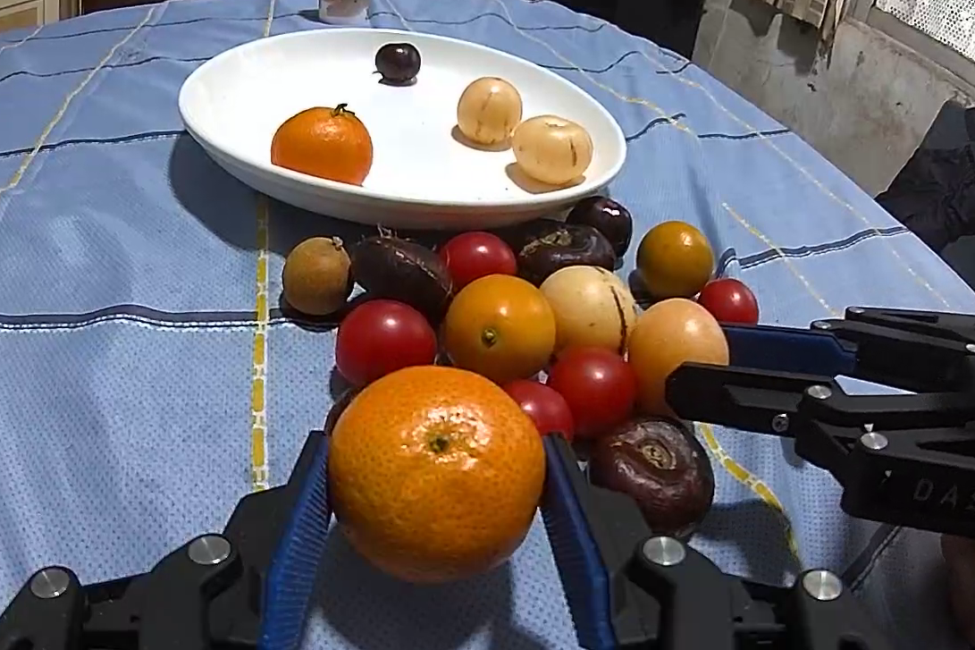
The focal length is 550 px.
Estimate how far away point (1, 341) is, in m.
0.17
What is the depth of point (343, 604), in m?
0.12
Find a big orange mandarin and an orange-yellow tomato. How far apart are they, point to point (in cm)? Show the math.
Big orange mandarin: at (435, 472), depth: about 9.7 cm
Orange-yellow tomato: at (499, 328), depth: about 16.6 cm
Offset across the image: about 3.1 cm
Depth offset = 16.6 - 9.7 = 6.9 cm
Straight-line distance = sqrt(offset across the image^2 + depth offset^2) = sqrt(3.1^2 + 6.9^2) = 7.6 cm
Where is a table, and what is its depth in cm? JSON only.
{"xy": [22, 401], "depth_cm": 14.8}
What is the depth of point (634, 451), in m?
0.15
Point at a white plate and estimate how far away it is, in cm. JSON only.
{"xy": [264, 80], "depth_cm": 32.9}
